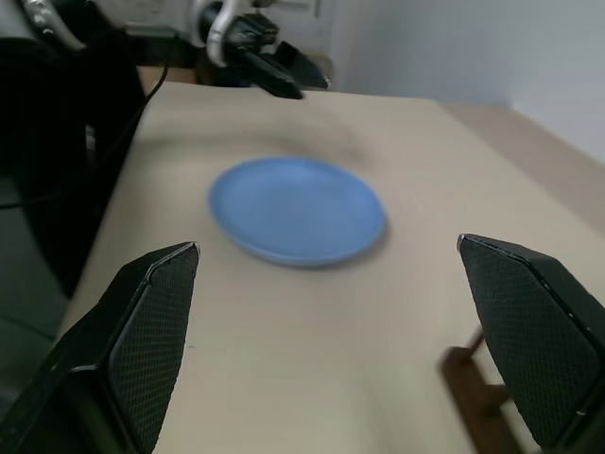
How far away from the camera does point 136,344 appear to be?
0.064 meters

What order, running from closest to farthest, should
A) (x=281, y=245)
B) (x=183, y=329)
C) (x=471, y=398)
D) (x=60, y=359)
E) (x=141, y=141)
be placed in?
(x=60, y=359)
(x=183, y=329)
(x=471, y=398)
(x=281, y=245)
(x=141, y=141)

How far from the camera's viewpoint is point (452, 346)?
0.281 m

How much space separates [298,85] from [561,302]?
37.4 cm

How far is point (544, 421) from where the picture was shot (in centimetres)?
6.8

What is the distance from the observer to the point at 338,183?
474 mm

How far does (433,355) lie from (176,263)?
0.847 ft

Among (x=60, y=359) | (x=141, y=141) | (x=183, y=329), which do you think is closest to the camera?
(x=60, y=359)

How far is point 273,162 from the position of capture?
1.562ft

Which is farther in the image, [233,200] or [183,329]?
[233,200]

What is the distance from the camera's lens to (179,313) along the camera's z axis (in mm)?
84

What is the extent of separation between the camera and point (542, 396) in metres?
0.069

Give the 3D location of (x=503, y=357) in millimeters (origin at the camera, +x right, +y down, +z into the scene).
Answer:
(45, 28, 81)

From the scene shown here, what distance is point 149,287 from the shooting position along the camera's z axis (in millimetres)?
70

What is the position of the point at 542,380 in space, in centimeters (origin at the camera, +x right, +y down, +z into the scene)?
(4.5, 2.8, 6.9)

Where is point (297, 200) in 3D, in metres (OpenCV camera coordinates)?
(-0.001, -0.033, 0.435)

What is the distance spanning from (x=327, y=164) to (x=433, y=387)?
314mm

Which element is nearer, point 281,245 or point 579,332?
point 579,332

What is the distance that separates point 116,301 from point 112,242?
0.320m

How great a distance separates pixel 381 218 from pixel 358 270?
0.082m

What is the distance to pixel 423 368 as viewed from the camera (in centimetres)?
27.7

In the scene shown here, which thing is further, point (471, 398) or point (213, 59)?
point (213, 59)

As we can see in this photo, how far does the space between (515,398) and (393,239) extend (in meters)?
0.331
